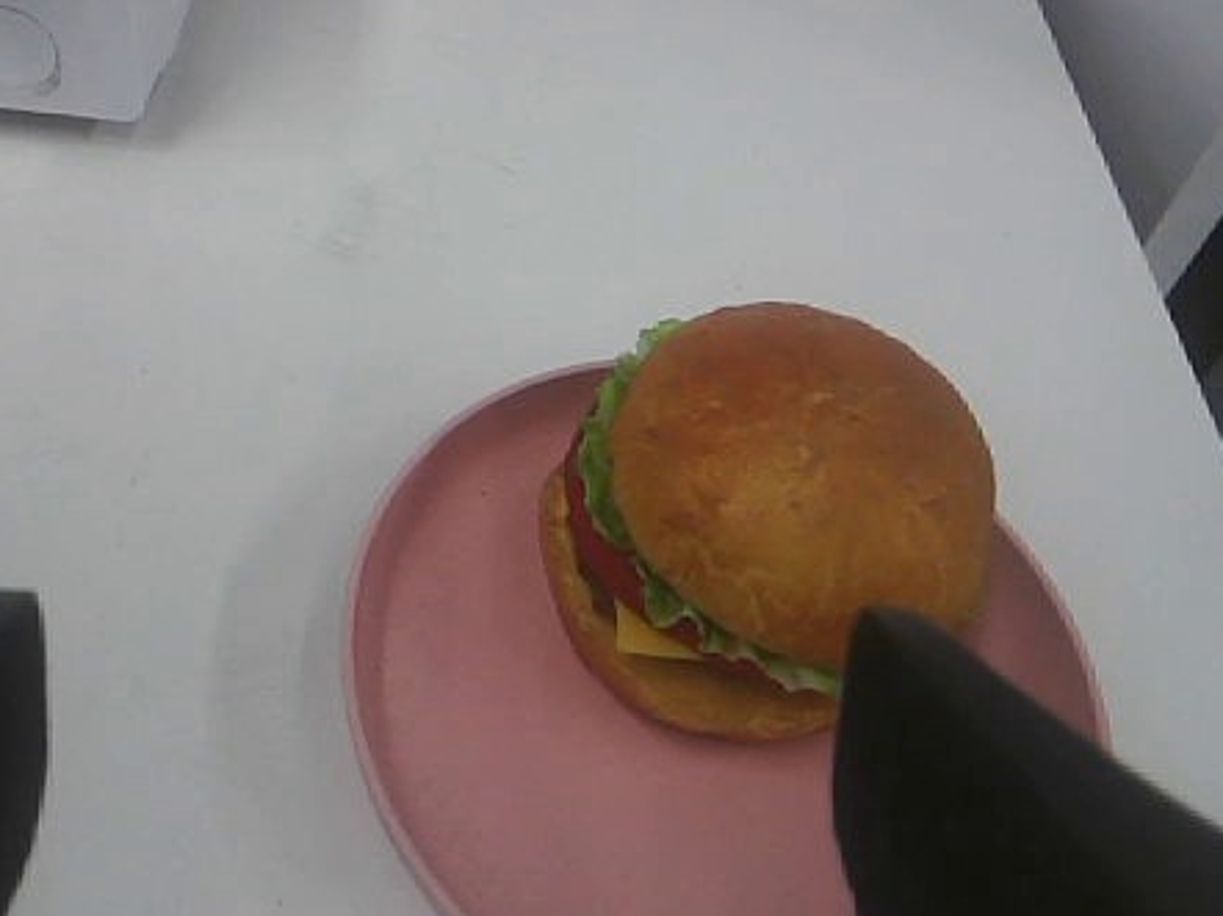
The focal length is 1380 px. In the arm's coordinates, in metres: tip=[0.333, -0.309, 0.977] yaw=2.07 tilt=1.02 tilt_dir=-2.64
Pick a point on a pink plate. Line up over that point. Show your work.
Pink plate: at (646, 870)
Where the gripper would land: below the picture
Offset right in the picture ≈ 0.051 m
Offset up in the picture ≈ 0.058 m
Picture right, in the arm's axes = (cos(yaw), sin(yaw)) = (cos(2.07), sin(2.07)) = (-0.479, 0.878)
Picture up, in the arm's axes = (-sin(yaw), cos(yaw)) = (-0.878, -0.479)
Move = offset right × picture right + offset up × picture up = 0.051 × (-0.479, 0.878) + 0.058 × (-0.878, -0.479) = (-0.075, 0.017) m
New position = tip + move = (0.333, -0.309) + (-0.075, 0.017) = (0.258, -0.292) m
Distance to move = √((-0.075)² + 0.017²) = 0.077 m
Already lined up (within 0.02 m)? 0.077 ≥ 0.02, so no
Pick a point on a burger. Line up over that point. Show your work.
Burger: at (776, 471)
Where the gripper would land: below the picture
Offset right in the picture ≈ 0.079 m
Offset up in the picture ≈ 0.126 m
Picture right, in the arm's axes = (cos(yaw), sin(yaw)) = (cos(2.07), sin(2.07)) = (-0.479, 0.878)
Picture up, in the arm's axes = (-sin(yaw), cos(yaw)) = (-0.878, -0.479)
Move = offset right × picture right + offset up × picture up = 0.079 × (-0.479, 0.878) + 0.126 × (-0.878, -0.479) = (-0.148, 0.009) m
New position = tip + move = (0.333, -0.309) + (-0.148, 0.009) = (0.185, -0.300) m
Distance to move = √((-0.148)² + 0.009²) = 0.148 m
Already lined up (within 0.02 m)? 0.148 ≥ 0.02, so no
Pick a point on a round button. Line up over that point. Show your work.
Round button: at (6, 48)
Where the gripper would land: below the picture
Offset right in the picture ≈ -0.154 m
Offset up in the picture ≈ 0.337 m
Picture right, in the arm's axes = (cos(yaw), sin(yaw)) = (cos(2.07), sin(2.07)) = (-0.479, 0.878)
Picture up, in the arm's axes = (-sin(yaw), cos(yaw)) = (-0.878, -0.479)
Move = offset right × picture right + offset up × picture up = -0.154 × (-0.479, 0.878) + 0.337 × (-0.878, -0.479) = (-0.222, -0.297) m
New position = tip + move = (0.333, -0.309) + (-0.222, -0.297) = (0.111, -0.606) m
Distance to move = √((-0.222)² + (-0.297)²) = 0.371 m
Already lined up (within 0.02 m)? 0.371 ≥ 0.02, so no
